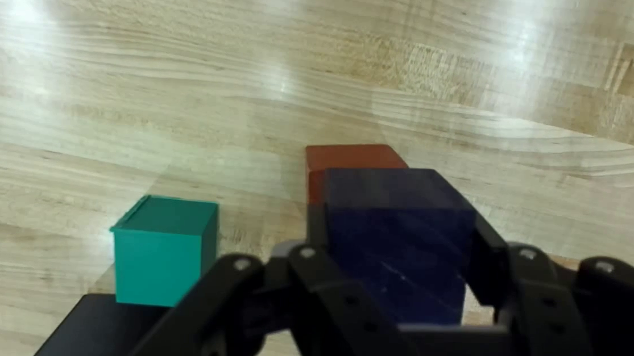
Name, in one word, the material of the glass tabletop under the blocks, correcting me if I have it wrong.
Wood

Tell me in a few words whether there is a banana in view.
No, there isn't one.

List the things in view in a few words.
Three colored blocks, black gripper, wooden surface

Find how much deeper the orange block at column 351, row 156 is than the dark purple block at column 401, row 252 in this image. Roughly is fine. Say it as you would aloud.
Eight centimetres

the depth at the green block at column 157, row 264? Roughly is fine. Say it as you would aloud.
Twenty-one centimetres

